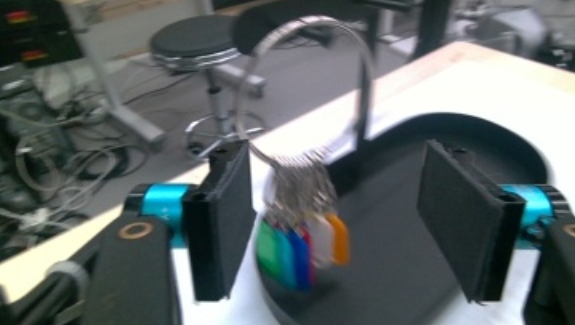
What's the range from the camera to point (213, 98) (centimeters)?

117.5 cm.

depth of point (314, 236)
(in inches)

9.3 in.

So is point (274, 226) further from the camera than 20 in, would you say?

No.

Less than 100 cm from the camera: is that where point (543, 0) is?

No.

